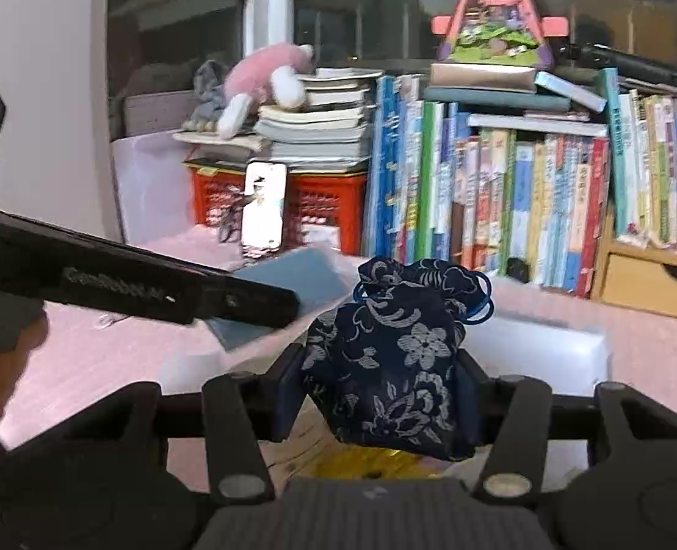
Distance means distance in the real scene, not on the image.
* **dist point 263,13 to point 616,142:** 80.0 centimeters
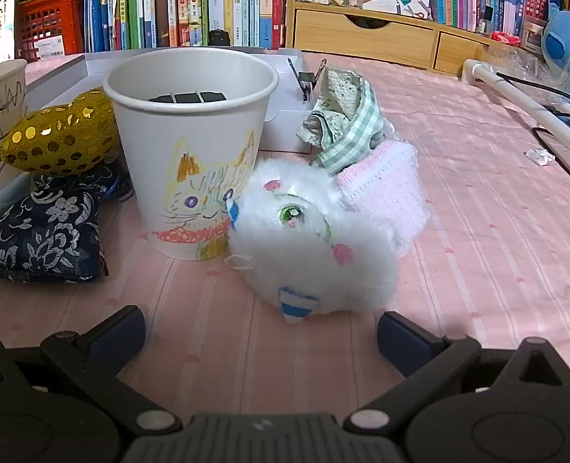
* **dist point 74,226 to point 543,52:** 67.9 centimeters
